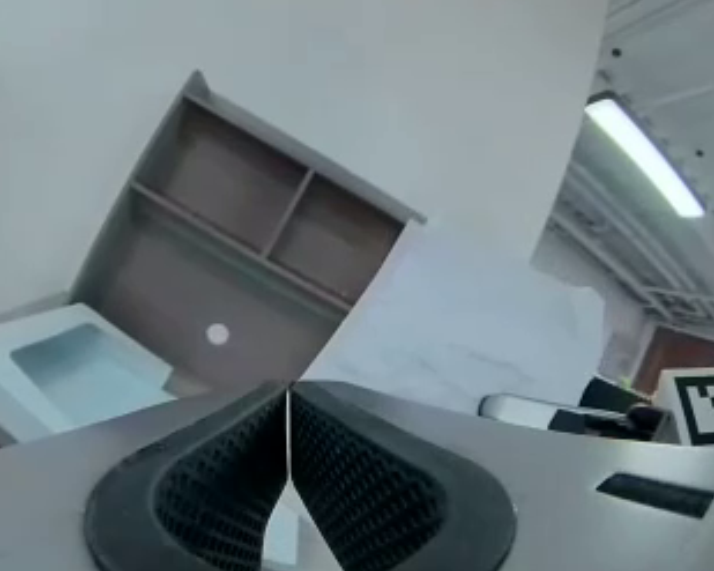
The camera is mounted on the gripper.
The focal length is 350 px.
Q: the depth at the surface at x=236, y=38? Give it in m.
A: 0.671 metres
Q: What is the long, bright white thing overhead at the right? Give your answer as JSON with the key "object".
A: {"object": "ceiling light"}
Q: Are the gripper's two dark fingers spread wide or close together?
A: The two fingers are close together, with their tips nearly touching.
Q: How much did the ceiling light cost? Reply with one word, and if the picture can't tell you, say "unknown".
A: Unknown
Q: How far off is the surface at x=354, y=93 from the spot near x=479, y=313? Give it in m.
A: 0.673 metres
